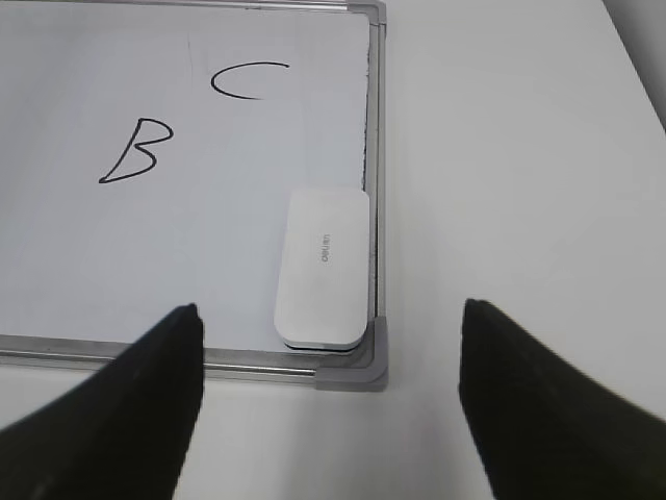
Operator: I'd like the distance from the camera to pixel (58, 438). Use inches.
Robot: Somewhere near 2.7 inches.
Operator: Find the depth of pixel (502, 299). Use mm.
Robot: About 377 millimeters from the camera.
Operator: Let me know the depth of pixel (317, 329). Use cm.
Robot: Roughly 33.2 centimeters from the viewpoint.
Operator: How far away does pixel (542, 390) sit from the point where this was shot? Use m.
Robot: Approximately 0.083 meters.
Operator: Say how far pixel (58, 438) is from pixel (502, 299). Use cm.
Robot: Straight line: 34.9 centimeters.
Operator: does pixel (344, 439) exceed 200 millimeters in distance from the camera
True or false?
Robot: true
